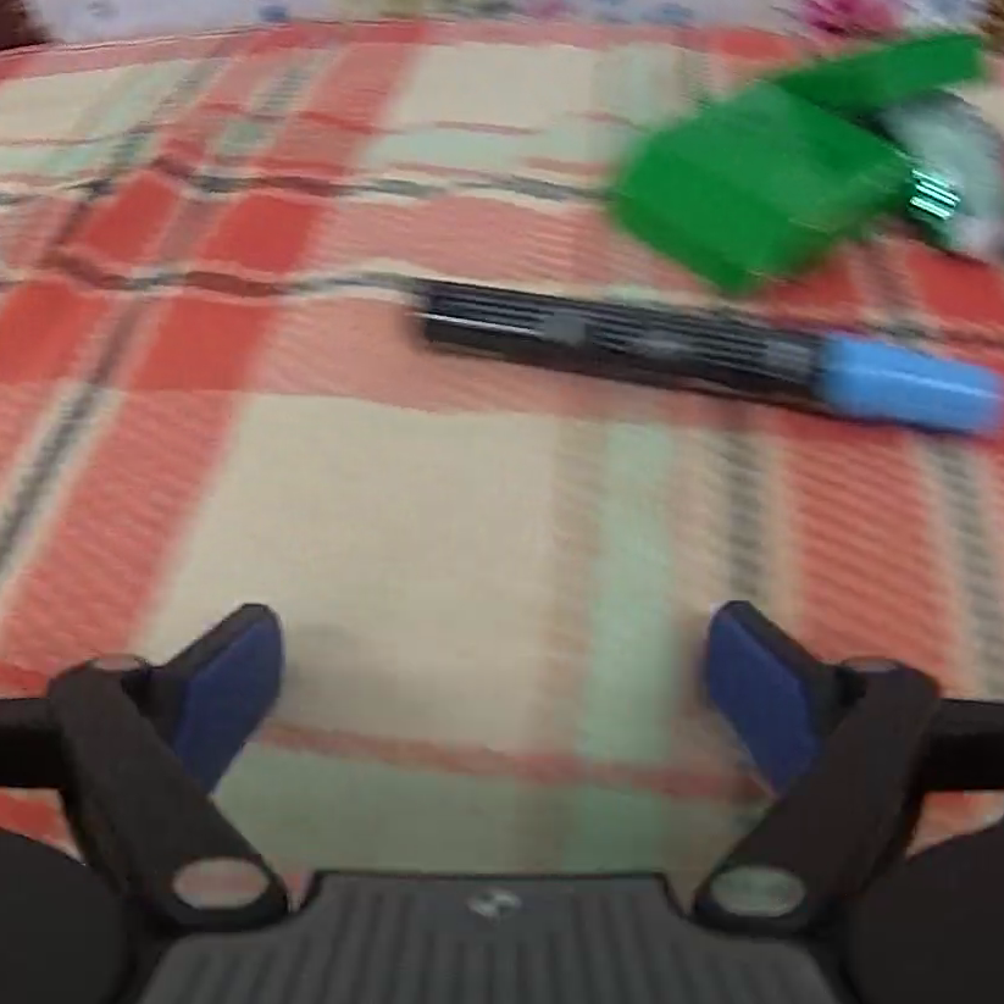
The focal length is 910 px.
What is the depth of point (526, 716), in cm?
14.5
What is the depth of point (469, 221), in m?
0.25
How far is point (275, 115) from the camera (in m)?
0.29
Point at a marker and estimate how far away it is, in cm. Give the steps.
Pixel: (714, 354)
Edge pixels: (708, 392), (720, 314)
Apparent span = √((720 - 708)² + (392 - 314)²) = 79 px
True span ≈ 1.7 cm
Depth = focal length · true span / apparent span = 910 · 1.7 / 79 = 19.6 cm
